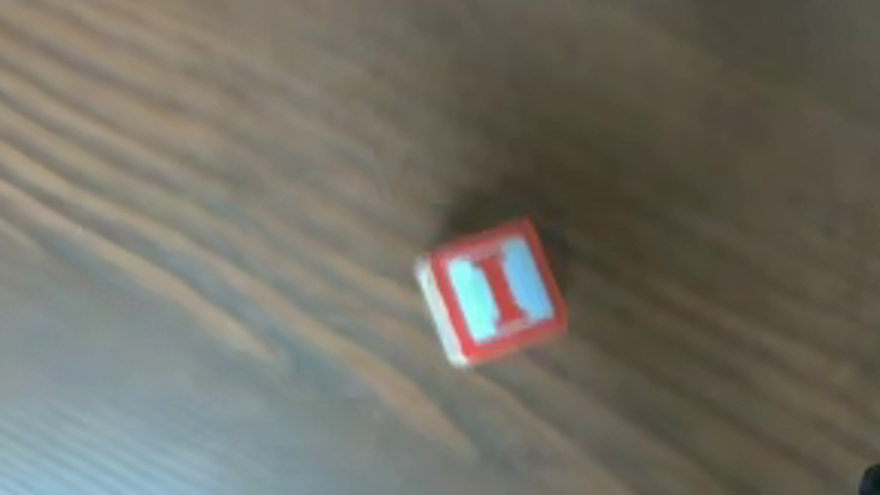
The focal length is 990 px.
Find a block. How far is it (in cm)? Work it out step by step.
Pixel: (499, 314)
Edges: (431, 315), (550, 272)
Size in the image = sqrt((550 - 431)^2 + (315 - 272)^2) = 127 px
Actual size ≈ 3.3 cm
Distance from the camera = focal length * actual size / size in the image = 990 * 3.3 / 127 = 25.7 cm
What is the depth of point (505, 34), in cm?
30.4
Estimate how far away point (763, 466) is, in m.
0.278
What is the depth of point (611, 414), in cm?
27.9
